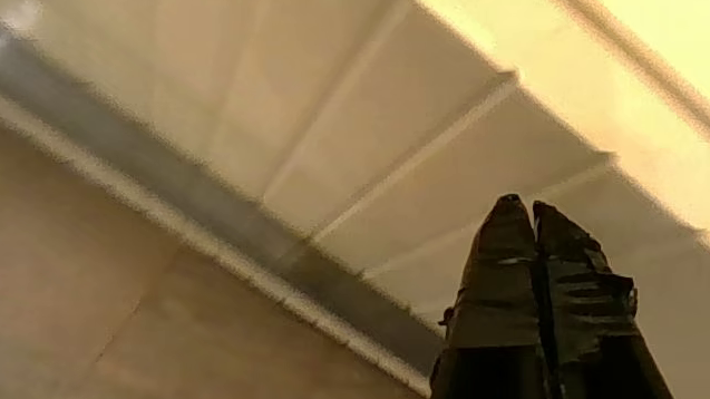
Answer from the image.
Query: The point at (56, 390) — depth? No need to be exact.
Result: About 19 inches
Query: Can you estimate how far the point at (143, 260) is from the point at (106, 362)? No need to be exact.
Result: About 3 inches
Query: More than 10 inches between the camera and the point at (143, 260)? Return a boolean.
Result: True
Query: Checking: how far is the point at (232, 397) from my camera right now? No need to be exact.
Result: About 20 inches
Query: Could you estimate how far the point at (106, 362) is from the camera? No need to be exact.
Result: About 19 inches
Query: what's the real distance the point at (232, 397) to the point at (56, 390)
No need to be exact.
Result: About 4 inches
